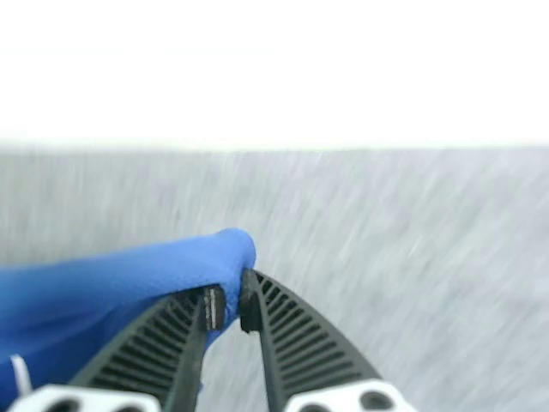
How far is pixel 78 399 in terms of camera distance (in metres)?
0.070

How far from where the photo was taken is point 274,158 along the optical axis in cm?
40.6

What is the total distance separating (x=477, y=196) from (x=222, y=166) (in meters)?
0.245

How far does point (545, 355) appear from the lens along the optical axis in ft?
0.881

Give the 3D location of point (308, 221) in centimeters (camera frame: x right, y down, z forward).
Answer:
(3.6, 1.7, 35.6)

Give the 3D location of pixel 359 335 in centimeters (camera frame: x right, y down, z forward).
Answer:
(6.6, 9.7, 28.7)

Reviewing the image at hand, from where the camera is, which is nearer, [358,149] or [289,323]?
[289,323]

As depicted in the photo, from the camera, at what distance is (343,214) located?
1.174 feet

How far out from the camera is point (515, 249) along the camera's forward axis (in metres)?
0.322

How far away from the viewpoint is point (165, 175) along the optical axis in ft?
1.323

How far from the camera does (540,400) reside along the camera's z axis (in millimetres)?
251

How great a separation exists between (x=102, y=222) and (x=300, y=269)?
195 millimetres

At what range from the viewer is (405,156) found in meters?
0.397

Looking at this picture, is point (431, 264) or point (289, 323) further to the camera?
point (431, 264)

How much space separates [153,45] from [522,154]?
14.42 inches

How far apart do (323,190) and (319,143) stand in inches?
2.25
